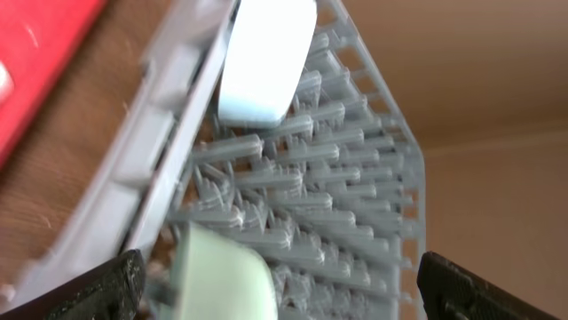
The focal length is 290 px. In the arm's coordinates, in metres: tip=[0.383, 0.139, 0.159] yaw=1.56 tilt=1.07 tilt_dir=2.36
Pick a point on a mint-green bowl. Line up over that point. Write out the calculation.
Mint-green bowl: pixel (222, 276)
Where the gripper would land: (93, 247)
Offset right in the picture: about 0.016 m
Offset up in the picture: about -0.009 m
Picture right, in the arm's axes = (cos(yaw), sin(yaw)) = (cos(1.56), sin(1.56)) = (0.011, 1.000)
Picture up, in the arm's axes = (-sin(yaw), cos(yaw)) = (-1.000, 0.011)
Move = offset right * picture right + offset up * picture up = 0.016 * (0.011, 1.000) + (-0.009) * (-1.000, 0.011) = (0.009, 0.016) m
New position = tip + move = (0.383, 0.139) + (0.009, 0.016) = (0.392, 0.155) m
Distance to move = sqrt(0.009^2 + 0.016^2) = 0.018 m
Lined up before moving (within 0.02 m)? 0.018 < 0.02, so yes
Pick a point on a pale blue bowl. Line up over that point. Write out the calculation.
Pale blue bowl: pixel (265, 58)
Where the gripper would land: (93, 247)
Offset right in the picture: about 0.039 m
Offset up in the picture: about 0.116 m
Picture right, in the arm's axes = (cos(yaw), sin(yaw)) = (cos(1.56), sin(1.56)) = (0.011, 1.000)
Picture up, in the arm's axes = (-sin(yaw), cos(yaw)) = (-1.000, 0.011)
Move = offset right * picture right + offset up * picture up = 0.039 * (0.011, 1.000) + 0.116 * (-1.000, 0.011) = (-0.116, 0.040) m
New position = tip + move = (0.383, 0.139) + (-0.116, 0.040) = (0.267, 0.179) m
Distance to move = sqrt((-0.116)^2 + 0.040^2) = 0.123 m
Lined up before moving (within 0.02 m)? 0.123 >= 0.02, so no
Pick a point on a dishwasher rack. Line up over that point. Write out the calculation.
Dishwasher rack: pixel (345, 178)
Where the gripper would land: (93, 247)
Offset right in the picture: about 0.303 m
Offset up in the picture: about 0.091 m
Picture right, in the arm's axes = (cos(yaw), sin(yaw)) = (cos(1.56), sin(1.56)) = (0.011, 1.000)
Picture up, in the arm's axes = (-sin(yaw), cos(yaw)) = (-1.000, 0.011)
Move = offset right * picture right + offset up * picture up = 0.303 * (0.011, 1.000) + 0.091 * (-1.000, 0.011) = (-0.088, 0.304) m
New position = tip + move = (0.383, 0.139) + (-0.088, 0.304) = (0.295, 0.443) m
Distance to move = sqrt((-0.088)^2 + 0.304^2) = 0.316 m
Lined up before moving (within 0.02 m)? 0.316 >= 0.02, so no
